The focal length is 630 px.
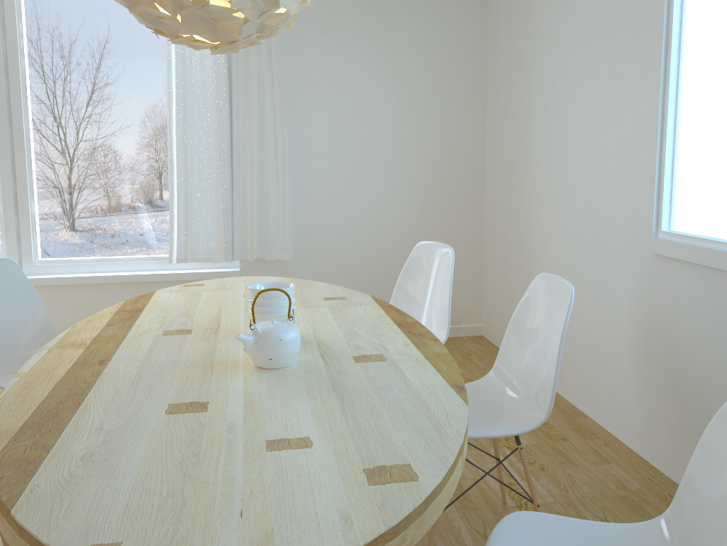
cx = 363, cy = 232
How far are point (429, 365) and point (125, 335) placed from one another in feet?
3.21

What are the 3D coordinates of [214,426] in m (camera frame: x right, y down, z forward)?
(-0.31, 0.41, 1.33)

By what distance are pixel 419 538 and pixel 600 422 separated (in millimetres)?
2277

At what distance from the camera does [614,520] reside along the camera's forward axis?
2.24 meters

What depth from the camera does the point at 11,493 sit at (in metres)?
1.06

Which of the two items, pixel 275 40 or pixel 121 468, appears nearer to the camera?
pixel 121 468

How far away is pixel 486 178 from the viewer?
14.4ft

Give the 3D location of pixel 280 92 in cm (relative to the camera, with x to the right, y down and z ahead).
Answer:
(-53, -90, 401)

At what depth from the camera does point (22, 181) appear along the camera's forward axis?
3921mm

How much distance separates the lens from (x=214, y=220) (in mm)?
3990

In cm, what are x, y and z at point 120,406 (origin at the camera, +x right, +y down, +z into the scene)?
(-56, 39, 144)

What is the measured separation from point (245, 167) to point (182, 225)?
538mm

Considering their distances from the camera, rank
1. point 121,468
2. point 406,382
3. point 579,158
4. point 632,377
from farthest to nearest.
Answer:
point 579,158
point 632,377
point 406,382
point 121,468

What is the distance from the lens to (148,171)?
4.08 m

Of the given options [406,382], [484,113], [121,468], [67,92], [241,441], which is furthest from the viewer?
[484,113]

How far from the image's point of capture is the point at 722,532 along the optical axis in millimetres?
1127

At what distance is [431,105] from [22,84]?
259 centimetres

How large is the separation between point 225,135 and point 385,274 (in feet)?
4.66

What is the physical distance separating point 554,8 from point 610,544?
9.14 feet

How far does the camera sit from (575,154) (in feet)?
10.5

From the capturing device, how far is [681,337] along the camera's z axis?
8.01ft

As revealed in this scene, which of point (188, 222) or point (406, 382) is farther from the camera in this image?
point (188, 222)

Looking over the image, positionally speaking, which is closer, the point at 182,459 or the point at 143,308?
the point at 182,459
